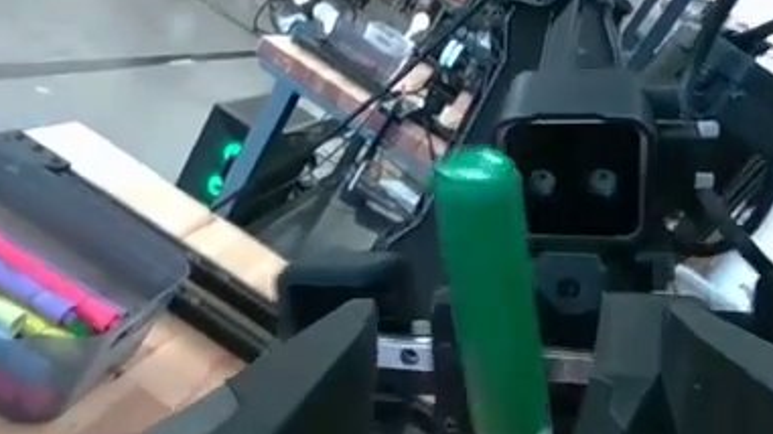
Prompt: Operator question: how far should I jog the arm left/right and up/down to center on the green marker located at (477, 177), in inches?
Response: The offset is 0.4 in to the left and 1.1 in up.

